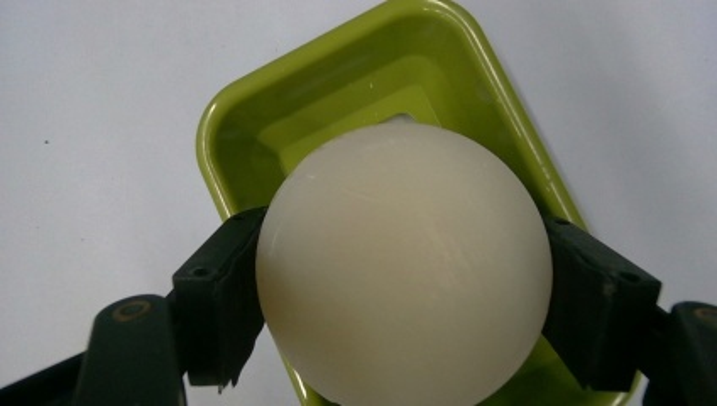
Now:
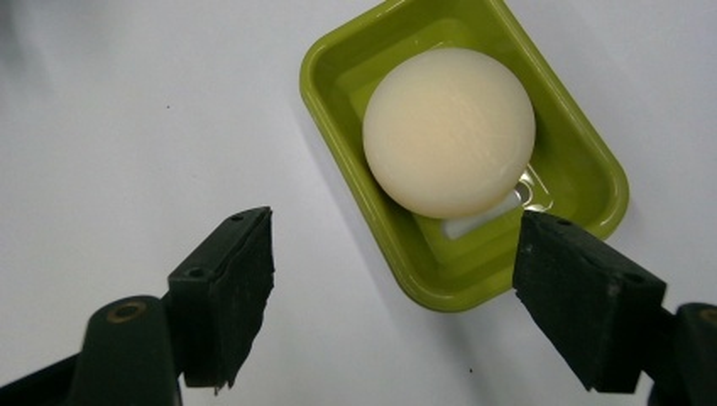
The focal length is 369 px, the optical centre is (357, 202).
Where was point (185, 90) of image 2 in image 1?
[69, 117]
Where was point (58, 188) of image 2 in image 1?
out of view
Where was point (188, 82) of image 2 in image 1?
[73, 105]
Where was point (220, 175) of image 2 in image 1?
[115, 239]
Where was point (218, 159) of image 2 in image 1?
[113, 218]
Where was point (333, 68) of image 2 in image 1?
[251, 123]
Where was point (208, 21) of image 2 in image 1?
[100, 19]
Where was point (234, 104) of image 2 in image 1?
[133, 143]
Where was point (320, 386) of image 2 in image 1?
out of view
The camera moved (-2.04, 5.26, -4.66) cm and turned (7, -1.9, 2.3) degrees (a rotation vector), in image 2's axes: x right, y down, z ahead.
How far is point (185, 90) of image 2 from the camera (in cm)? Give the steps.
Match in image 1: (69, 117)
Lens distortion: small
With the camera's turn undone = (69, 117) rotated by (-7, 1.9, -2.3) degrees = (91, 176)
Parallax in x = 91 − 185 = -94 px
Pixels from centre = 91 − 357 = -266 px
Depth = (focal length × move right − pixels from centre × move ahead) ÷ parallax = (369 × (-2.04) − (-266) × (-4.66)) ÷ (-94) = (-752.76 − 1239.56) ÷ (-94) = -1992.32 ÷ (-94) = 21.2 cm
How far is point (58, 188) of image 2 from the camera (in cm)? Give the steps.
Match in image 1: out of view, so can't triangulate
Depth ≈ 21.5 cm
